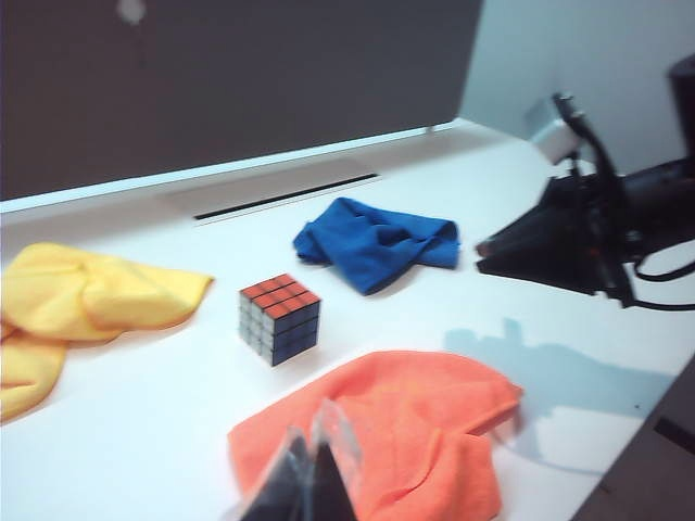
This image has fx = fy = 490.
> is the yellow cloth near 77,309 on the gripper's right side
no
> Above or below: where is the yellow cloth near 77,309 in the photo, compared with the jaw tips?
above
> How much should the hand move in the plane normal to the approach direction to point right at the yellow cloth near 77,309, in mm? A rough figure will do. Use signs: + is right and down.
(-247, 177)
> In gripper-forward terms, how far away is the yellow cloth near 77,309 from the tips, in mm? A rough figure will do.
305
